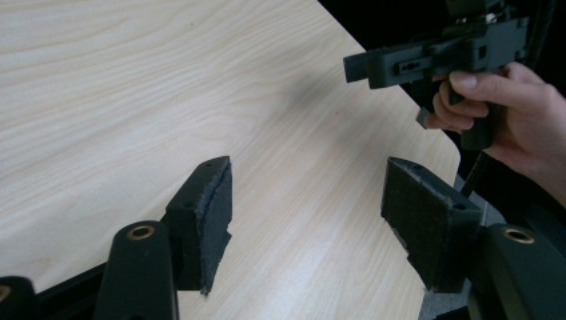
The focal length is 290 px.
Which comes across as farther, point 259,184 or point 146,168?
point 259,184

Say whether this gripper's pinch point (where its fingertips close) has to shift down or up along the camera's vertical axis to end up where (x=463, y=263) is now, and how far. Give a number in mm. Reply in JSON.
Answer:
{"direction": "down", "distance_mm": 18}

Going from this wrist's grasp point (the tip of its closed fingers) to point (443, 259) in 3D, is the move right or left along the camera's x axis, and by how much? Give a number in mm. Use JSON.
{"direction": "right", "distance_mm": 30}

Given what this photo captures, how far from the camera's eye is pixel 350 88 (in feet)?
1.245

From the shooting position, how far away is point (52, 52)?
0.209 m

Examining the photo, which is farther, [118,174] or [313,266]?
[313,266]

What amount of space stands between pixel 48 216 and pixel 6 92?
8.8 centimetres

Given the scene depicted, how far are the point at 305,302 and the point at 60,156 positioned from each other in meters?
0.192

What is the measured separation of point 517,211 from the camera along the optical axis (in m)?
0.386

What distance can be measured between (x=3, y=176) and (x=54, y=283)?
68 millimetres

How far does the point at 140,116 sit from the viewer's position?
219 millimetres

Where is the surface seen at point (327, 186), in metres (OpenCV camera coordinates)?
(0.043, 0.025, 0.279)

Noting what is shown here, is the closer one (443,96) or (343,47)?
(443,96)

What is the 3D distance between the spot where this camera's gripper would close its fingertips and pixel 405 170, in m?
0.038

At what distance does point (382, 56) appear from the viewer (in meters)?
0.206

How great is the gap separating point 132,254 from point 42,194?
15.4 centimetres

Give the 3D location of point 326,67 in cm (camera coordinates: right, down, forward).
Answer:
(5.6, -12.0, 37.5)

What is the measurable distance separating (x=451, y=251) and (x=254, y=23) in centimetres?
33.9

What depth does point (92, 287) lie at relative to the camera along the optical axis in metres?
0.061

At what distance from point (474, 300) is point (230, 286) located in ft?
0.522

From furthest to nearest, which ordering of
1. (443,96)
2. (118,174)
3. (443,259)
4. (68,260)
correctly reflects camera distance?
(443,96), (118,174), (68,260), (443,259)

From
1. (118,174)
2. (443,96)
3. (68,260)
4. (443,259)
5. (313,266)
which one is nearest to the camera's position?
(443,259)

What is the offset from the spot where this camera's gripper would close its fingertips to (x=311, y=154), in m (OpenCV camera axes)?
(0.019, -0.014, 0.175)

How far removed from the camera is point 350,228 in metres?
0.268

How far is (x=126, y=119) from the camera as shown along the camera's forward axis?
21.2cm

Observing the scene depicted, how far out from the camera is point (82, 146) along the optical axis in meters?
0.189

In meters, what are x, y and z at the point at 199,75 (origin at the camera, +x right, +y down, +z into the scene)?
(-0.077, -0.078, 0.266)
